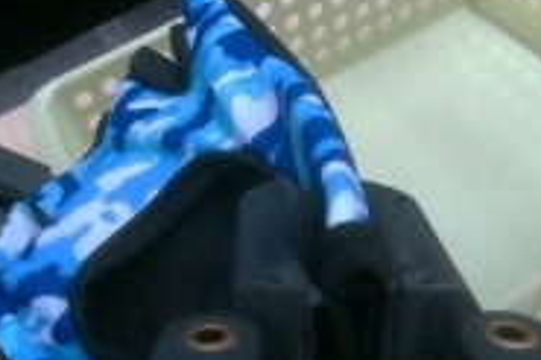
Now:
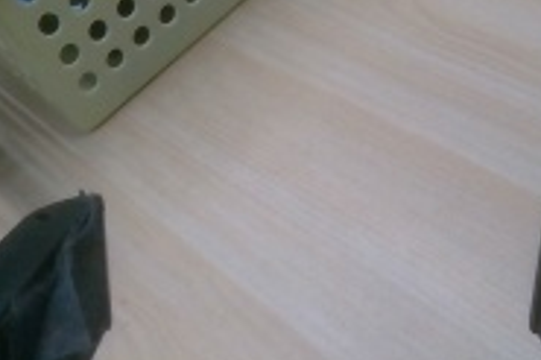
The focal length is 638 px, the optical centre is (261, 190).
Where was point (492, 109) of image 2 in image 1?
out of view
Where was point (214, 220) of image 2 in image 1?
out of view
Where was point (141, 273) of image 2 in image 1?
out of view
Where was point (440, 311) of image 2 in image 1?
out of view
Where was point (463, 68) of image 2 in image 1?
out of view
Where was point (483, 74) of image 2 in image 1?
out of view
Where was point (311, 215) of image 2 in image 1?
out of view
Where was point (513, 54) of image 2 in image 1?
out of view
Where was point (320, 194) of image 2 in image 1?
out of view
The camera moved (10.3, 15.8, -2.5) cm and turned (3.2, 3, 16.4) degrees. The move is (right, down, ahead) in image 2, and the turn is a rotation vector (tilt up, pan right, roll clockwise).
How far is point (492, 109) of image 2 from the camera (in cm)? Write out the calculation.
Match in image 1: out of view, so can't triangulate
Depth ≈ 22.1 cm
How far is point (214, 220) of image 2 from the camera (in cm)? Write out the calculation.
Match in image 1: out of view, so can't triangulate
Depth ≈ 22.9 cm
